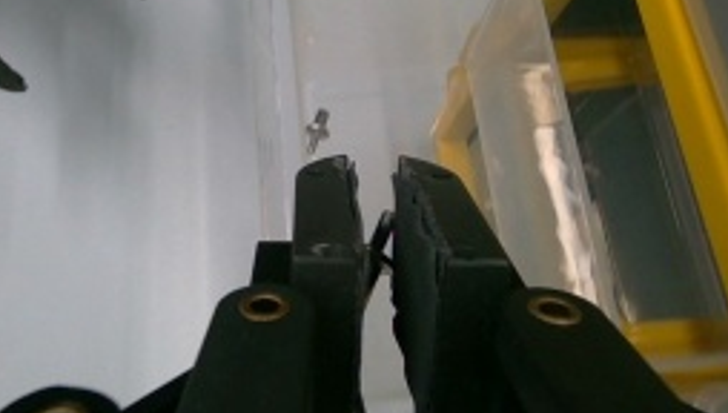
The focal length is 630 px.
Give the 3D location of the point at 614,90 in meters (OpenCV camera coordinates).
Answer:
(0.102, -0.048, 0.262)

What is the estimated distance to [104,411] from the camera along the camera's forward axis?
0.057 metres

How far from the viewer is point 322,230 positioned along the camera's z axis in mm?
83

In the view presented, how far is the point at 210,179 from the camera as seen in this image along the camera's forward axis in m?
0.352

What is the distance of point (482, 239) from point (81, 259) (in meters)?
0.303

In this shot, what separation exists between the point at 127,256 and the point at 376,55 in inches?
7.52

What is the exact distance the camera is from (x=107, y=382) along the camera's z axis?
0.317m

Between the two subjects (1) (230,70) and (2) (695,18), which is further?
(1) (230,70)

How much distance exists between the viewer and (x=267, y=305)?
2.84 inches

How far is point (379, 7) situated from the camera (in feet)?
0.640

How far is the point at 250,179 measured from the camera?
0.355m

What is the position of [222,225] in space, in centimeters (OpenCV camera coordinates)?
(-8.0, 1.0, 34.5)

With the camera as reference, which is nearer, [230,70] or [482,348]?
[482,348]

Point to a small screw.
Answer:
[319,127]

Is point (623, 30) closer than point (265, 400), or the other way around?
point (265, 400)

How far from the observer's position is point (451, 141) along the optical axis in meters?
0.336

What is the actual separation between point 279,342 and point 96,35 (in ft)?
1.183

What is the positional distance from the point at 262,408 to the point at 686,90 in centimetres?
13.5
